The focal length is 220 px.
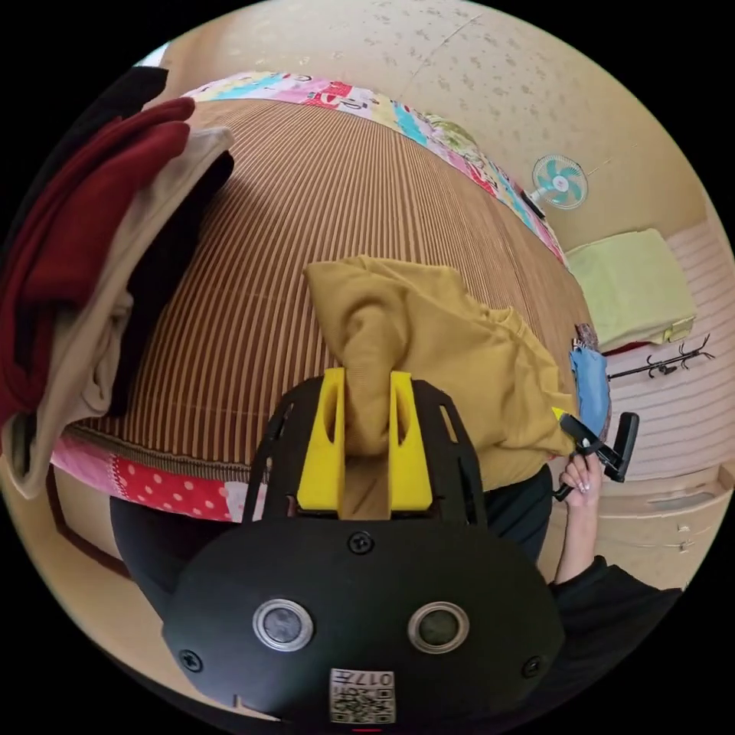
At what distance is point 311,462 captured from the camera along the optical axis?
0.072 m

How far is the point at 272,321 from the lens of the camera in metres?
0.157

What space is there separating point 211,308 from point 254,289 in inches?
1.51

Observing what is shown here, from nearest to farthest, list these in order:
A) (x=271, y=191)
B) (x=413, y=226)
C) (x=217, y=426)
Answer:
(x=217, y=426), (x=271, y=191), (x=413, y=226)

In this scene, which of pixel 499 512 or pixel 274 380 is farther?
pixel 499 512

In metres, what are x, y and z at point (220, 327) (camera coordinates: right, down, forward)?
(-0.114, -0.036, 0.139)

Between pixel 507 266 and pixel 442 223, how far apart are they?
0.193m

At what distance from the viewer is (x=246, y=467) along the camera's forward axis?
0.128 m

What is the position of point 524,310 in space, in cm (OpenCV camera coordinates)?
(31.8, -13.2, 37.0)

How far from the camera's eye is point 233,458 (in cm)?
12.6

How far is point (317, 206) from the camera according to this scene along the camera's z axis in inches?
7.92

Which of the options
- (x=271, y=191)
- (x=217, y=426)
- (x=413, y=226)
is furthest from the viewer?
(x=413, y=226)

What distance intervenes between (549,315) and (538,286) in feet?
0.286

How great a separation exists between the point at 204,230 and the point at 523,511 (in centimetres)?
63.7

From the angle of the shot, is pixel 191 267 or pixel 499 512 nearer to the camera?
pixel 191 267

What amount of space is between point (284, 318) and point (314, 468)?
129 millimetres

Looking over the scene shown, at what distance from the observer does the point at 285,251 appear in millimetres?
174

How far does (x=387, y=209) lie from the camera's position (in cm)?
25.1

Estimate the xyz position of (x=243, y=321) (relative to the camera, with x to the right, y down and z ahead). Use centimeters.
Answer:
(-9.7, -4.0, 14.8)

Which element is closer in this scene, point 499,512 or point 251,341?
point 251,341

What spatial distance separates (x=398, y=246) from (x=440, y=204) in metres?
0.221

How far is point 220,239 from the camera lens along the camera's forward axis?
14.9 centimetres

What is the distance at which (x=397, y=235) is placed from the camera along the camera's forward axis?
0.244 m
